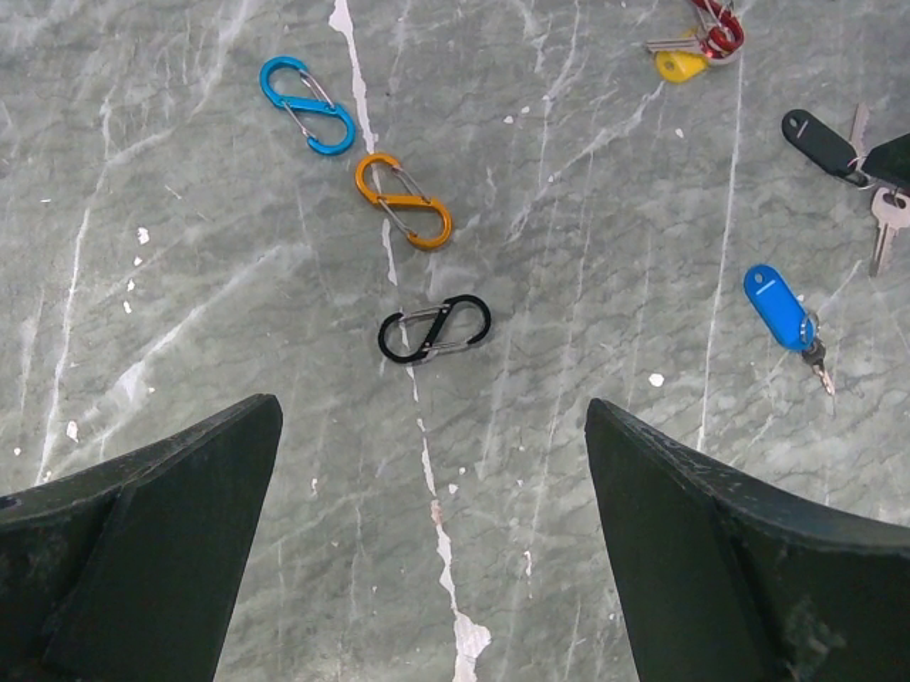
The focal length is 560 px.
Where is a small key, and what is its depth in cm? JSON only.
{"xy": [886, 209], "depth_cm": 31.0}
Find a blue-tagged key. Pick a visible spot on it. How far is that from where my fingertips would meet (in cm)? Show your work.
Where the fingertips would meet: pixel (458, 415), depth ≈ 14.9 cm
Blue-tagged key: pixel (791, 326), depth ≈ 28.3 cm
Ahead = object depth − fingertip depth = 28.3 − 14.9 = 13.4 cm
Right of the fingertips ≈ 17.2 cm
Down from the fingertips ≈ -2.8 cm
Distance = √(ahead² + right² + down²) = √(13.4² + 17.2² + (-2.8)²) = 22.0 cm
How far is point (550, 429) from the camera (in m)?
0.256
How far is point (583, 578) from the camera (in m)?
0.250
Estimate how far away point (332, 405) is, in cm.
23.7
